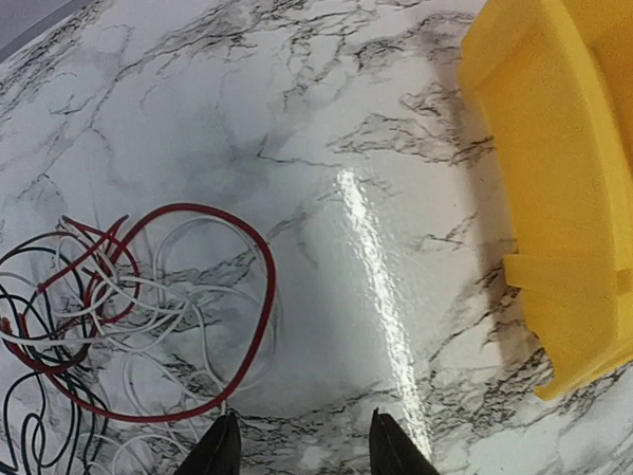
> I'm the arm. In my wrist camera, how far is the yellow plastic bin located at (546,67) above or below where I'm pointing?
A. down by 0.103 m B. up by 0.103 m
B.
> How much reach is still needed along the approach axis to get level with the yellow plastic bin?
A. 0.009 m B. 0.018 m C. 0.037 m
C.
> Left/right offset of the yellow plastic bin with respect to the end effector?
A. right by 0.076 m B. left by 0.076 m
A.
